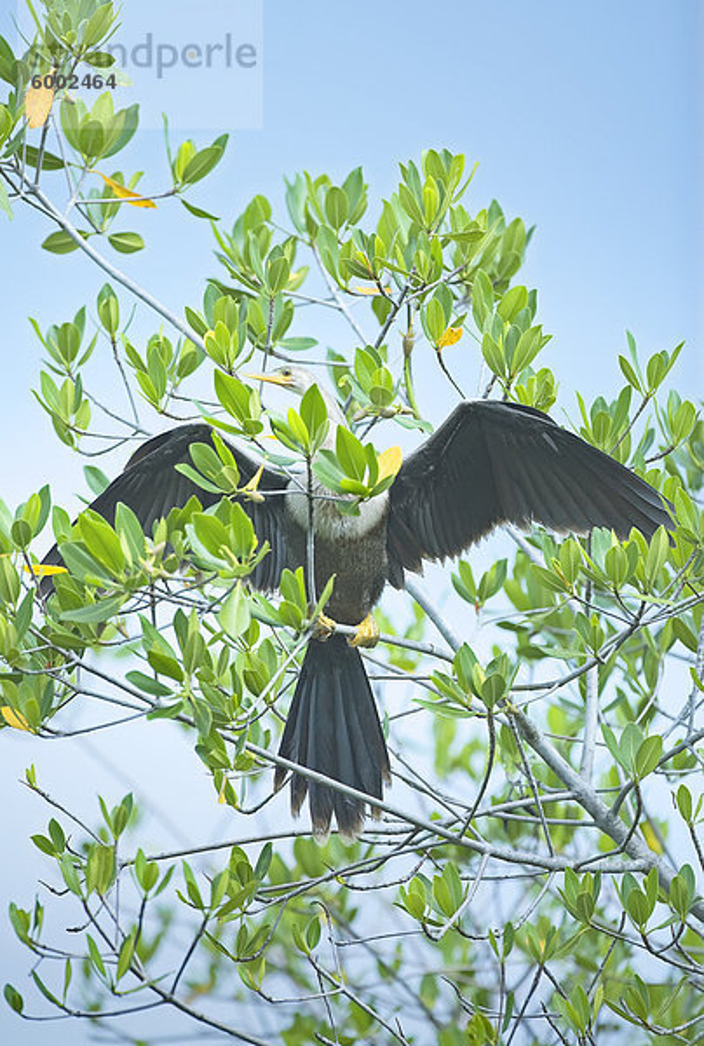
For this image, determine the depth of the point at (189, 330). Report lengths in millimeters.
2722 millimeters
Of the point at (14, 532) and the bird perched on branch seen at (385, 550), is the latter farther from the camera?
yes
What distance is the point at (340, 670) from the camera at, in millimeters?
2797 millimeters
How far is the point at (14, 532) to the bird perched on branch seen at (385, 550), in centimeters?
69.0 centimeters
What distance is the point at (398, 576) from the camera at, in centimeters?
285.2 centimeters
